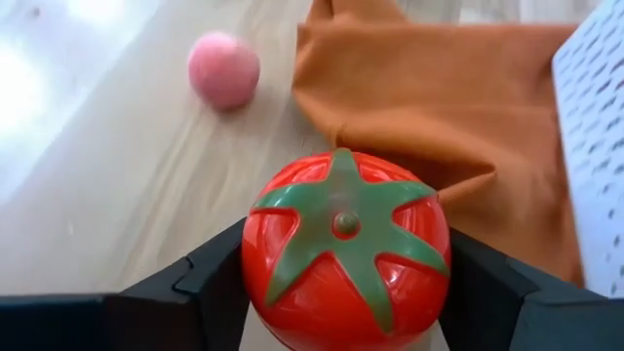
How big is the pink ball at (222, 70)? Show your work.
True span ≈ 3.2 cm
Opposite edges: (198, 95), (248, 45)
Apparent span = √((248 − 198)² + (95 − 45)²) = 71 px
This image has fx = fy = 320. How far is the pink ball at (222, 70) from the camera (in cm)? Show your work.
Depth = focal length × true span ÷ apparent span = 320 × 3.2 ÷ 71 = 14.4 cm
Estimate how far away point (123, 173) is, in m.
0.137
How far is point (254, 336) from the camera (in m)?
0.116
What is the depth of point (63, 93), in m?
0.150
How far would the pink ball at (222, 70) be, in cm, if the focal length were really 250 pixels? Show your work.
Depth = focal length × true span ÷ apparent span = 250 × 3.2 ÷ 71 = 11.3 cm
